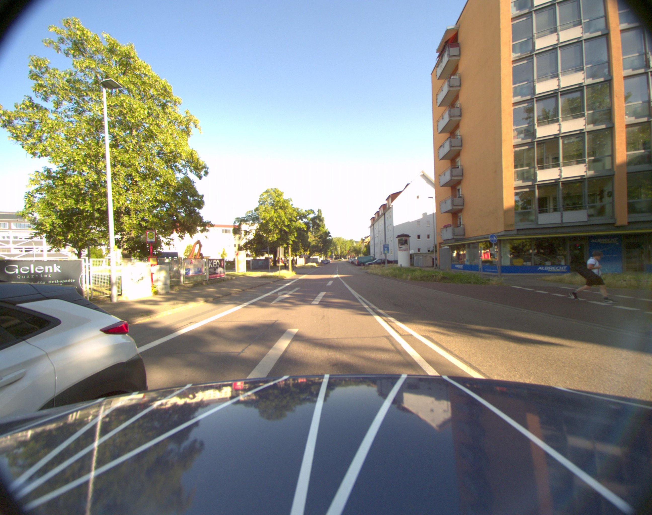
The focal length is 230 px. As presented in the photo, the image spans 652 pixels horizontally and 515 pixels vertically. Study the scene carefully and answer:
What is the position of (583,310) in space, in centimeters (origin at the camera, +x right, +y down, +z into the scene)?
(803, 158, 717)

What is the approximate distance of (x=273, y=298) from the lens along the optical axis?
1069 cm

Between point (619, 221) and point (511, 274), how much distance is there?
580 centimetres

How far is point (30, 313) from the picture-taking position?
5.08 feet

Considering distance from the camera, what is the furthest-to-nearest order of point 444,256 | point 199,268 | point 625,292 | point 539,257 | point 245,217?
point 245,217, point 444,256, point 539,257, point 199,268, point 625,292

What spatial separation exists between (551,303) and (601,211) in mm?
11510

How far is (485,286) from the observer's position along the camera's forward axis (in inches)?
479

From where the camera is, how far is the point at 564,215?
46.1 ft

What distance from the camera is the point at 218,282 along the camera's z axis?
1721 centimetres

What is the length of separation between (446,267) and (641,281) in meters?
15.1

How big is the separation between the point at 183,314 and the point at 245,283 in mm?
9209

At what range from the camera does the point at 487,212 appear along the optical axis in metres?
17.9

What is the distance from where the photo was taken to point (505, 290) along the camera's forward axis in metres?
10.8

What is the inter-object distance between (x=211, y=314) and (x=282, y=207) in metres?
18.5

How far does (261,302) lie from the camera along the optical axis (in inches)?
383

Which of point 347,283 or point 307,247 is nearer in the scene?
point 347,283

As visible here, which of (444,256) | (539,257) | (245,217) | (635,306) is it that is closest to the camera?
(635,306)

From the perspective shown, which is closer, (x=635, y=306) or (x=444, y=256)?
(x=635, y=306)

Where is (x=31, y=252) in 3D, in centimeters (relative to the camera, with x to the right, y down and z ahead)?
(-8274, -213, 6400)

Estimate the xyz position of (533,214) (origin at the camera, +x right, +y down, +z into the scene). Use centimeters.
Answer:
(1420, -311, 1580)

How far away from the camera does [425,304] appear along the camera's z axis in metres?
8.47

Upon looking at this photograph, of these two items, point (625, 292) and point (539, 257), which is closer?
point (625, 292)

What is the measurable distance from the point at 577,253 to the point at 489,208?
5871 millimetres
